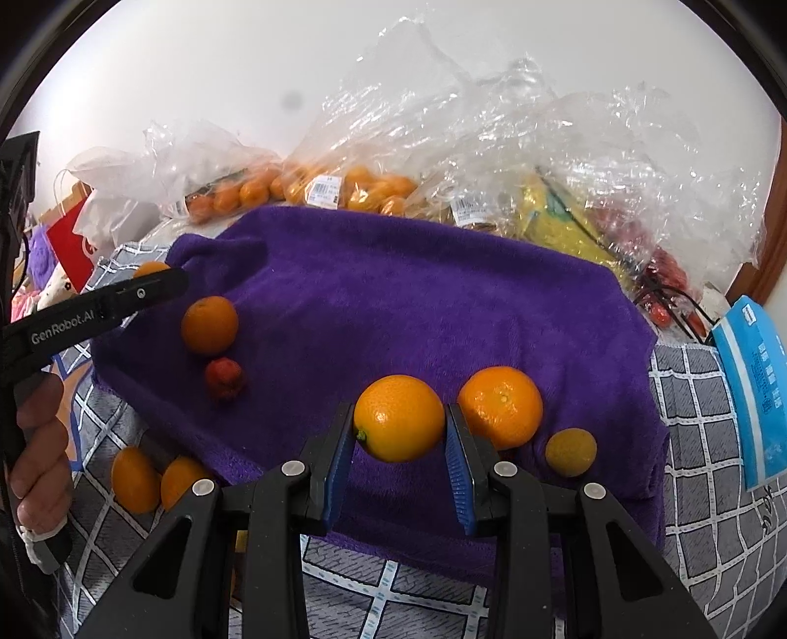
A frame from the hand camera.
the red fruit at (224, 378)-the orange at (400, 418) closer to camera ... orange
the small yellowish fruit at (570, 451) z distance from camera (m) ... 0.11
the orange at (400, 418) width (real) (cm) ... 3
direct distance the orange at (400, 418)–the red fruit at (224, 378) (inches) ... 4
